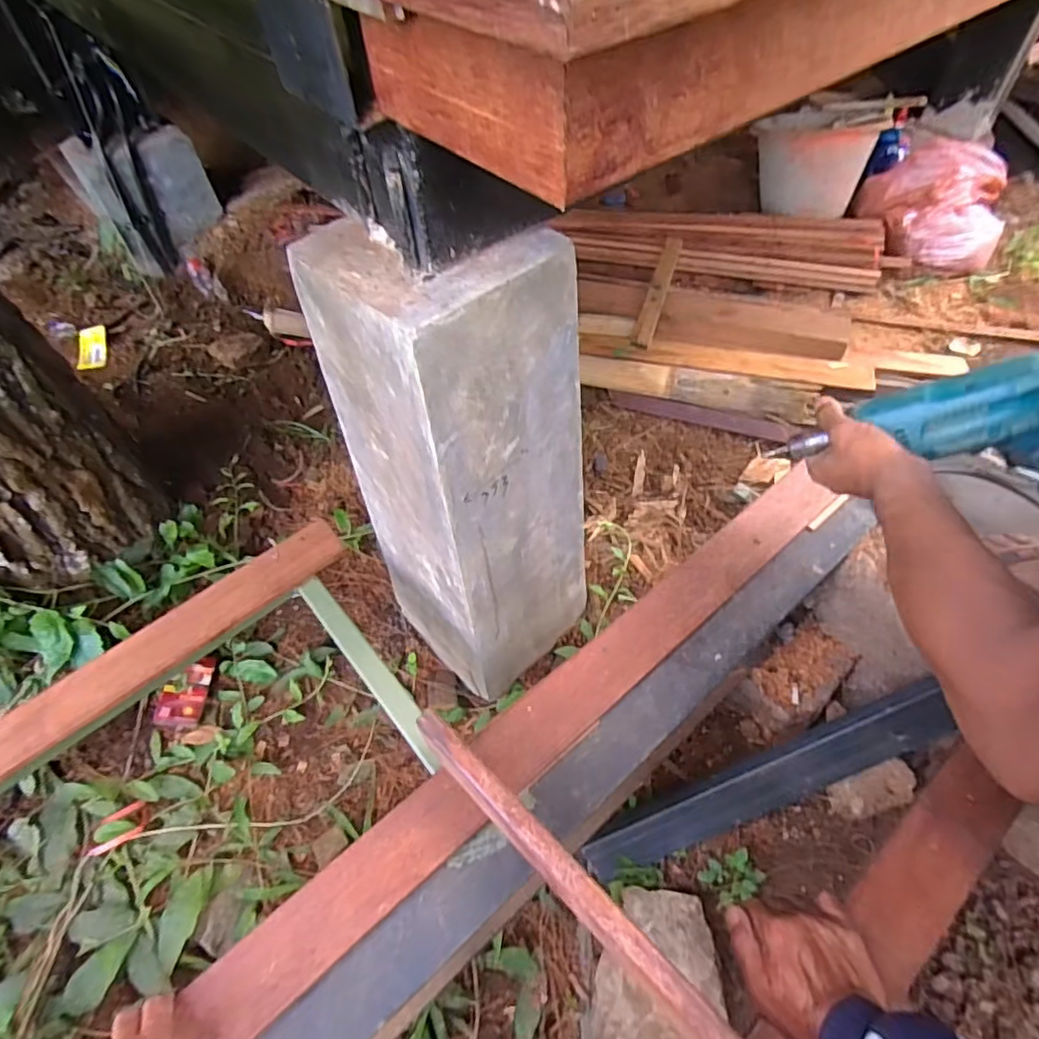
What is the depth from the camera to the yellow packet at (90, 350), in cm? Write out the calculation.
Opposite edges: (92, 326), (92, 370)
Real size parallel to the image plane ≈ 10.2 cm
Size in the image = 370 − 326 = 44 px
Focal length ≈ 600 px
Distance from the camera = focal length × real size ÷ size in the image = 600 × 10.2 ÷ 44 = 139.1 cm
